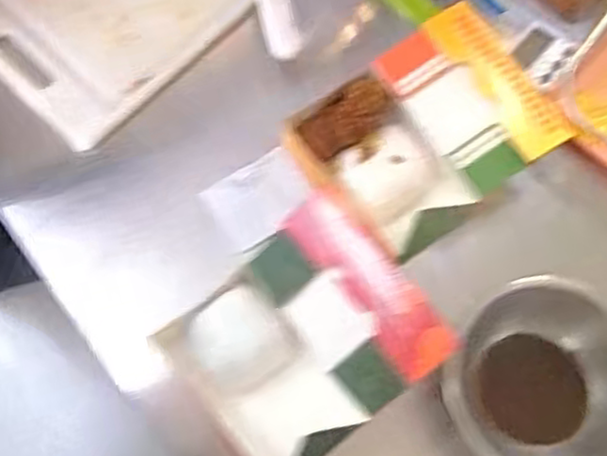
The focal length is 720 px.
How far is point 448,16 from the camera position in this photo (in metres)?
0.723

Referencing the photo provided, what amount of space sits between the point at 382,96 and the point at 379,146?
48 mm

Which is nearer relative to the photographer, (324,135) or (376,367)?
(376,367)

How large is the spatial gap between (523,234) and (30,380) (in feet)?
4.154

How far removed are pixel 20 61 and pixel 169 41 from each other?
0.162 m

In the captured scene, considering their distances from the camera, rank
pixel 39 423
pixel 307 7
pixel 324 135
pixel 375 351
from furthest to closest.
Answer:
pixel 39 423 → pixel 307 7 → pixel 324 135 → pixel 375 351

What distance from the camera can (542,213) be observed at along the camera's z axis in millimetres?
766

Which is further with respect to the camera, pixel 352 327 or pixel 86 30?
pixel 86 30

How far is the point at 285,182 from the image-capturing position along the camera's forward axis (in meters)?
0.724

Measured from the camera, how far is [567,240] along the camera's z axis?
2.533ft

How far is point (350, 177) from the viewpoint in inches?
28.52

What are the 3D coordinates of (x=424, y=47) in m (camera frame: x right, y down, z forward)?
(0.121, -0.179, 0.718)

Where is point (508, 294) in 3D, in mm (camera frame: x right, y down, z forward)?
(180, 58, 632)

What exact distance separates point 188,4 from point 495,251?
431mm

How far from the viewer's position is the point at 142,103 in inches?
30.18

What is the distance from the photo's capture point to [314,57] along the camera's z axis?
85.9cm

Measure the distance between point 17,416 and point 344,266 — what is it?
1316 mm

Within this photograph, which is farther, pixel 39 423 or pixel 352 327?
pixel 39 423

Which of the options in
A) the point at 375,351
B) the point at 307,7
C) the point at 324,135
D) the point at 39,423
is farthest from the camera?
the point at 39,423

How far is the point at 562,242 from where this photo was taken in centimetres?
77.6

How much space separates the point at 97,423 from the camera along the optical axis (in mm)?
1658

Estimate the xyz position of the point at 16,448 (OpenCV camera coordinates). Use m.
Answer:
(-0.656, 0.505, 1.649)

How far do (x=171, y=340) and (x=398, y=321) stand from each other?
0.687ft
